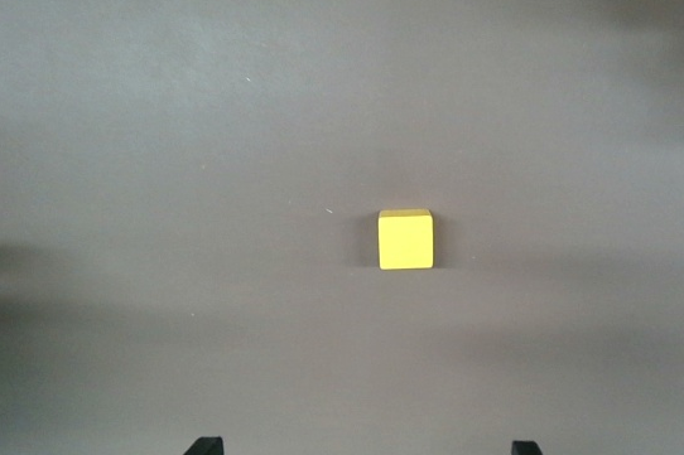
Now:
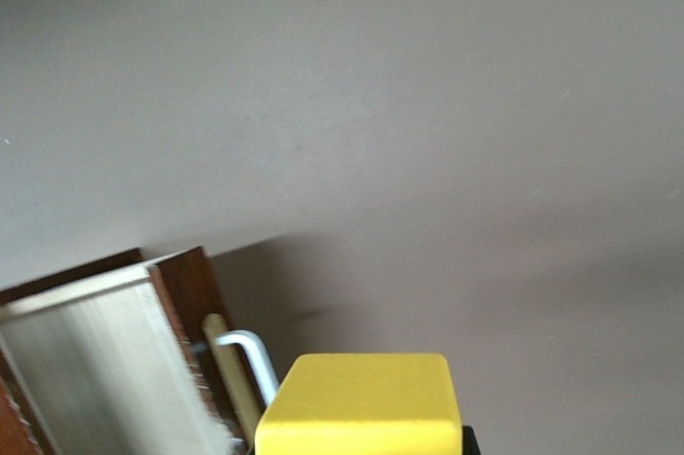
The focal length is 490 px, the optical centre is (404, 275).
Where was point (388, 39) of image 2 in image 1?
out of view
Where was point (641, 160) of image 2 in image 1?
[308, 170]
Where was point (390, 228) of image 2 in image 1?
[48, 157]
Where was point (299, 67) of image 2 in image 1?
out of view
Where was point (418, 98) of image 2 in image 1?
[100, 30]
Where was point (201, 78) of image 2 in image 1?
out of view
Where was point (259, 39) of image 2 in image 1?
out of view
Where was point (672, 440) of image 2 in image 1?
[292, 445]
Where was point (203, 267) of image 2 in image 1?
out of view
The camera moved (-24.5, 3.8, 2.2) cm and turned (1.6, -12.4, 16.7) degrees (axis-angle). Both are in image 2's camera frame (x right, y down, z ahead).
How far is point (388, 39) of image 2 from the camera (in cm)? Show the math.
In image 1: out of view, so can't triangulate
Depth by eye ≈ 47.8 cm
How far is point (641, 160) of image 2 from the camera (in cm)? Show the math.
In image 1: (308, 170)
Lens distortion: small
Without the rotation = (308, 170) rotated by (-1.6, 12.4, -16.7) degrees = (391, 202)
Parallax in x = 391 - 641 = -250 px
Pixels from centre = 391 - 404 = -13 px
Depth = (focal length × move right - pixels from centre × move ahead) / parallax = (490 × (-24.5) - (-13) × 2.2) / (-250) = (-12005 - (-28.6)) / (-250) = -11976.4 / (-250) = 47.9 cm
